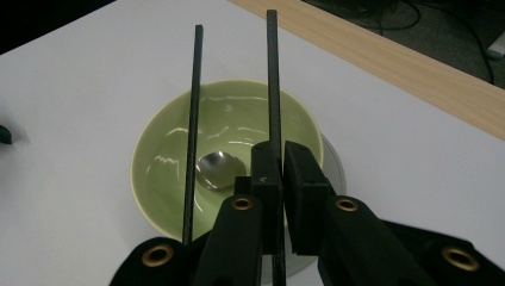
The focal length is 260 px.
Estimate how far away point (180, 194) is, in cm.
20.0
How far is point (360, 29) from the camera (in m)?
0.37
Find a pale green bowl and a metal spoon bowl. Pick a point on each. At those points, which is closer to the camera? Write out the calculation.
Pale green bowl: at (154, 155), depth ~ 18.4 cm
Metal spoon bowl: at (218, 171), depth ~ 21.1 cm
Compare the depths: 18.4 < 21.1
Closer to the camera: pale green bowl
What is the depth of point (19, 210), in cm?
22.9
